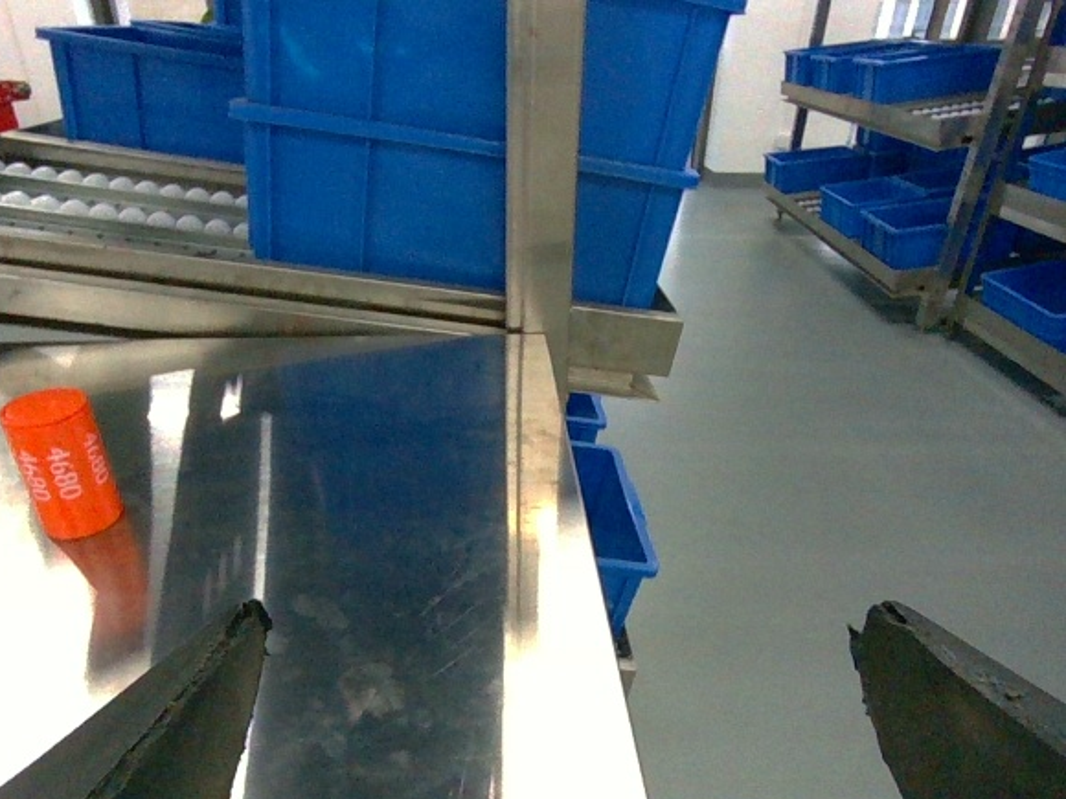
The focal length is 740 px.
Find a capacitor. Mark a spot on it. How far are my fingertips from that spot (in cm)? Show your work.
Where the fingertips would meet: pixel (556, 623), depth ~ 10.1 cm
Capacitor: pixel (61, 461), depth ~ 43.2 cm
Ahead = object depth - fingertip depth = 43.2 - 10.1 = 33.1 cm
Right of the fingertips ~ -26.2 cm
Down from the fingertips ~ -2.0 cm
Straight-line distance = sqrt(ahead**2 + right**2 + down**2) = sqrt(33.1**2 + (-26.2)**2 + (-2.0)**2) = 42.3 cm
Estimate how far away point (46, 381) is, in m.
0.672
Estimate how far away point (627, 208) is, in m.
0.776
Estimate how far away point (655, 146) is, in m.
0.744
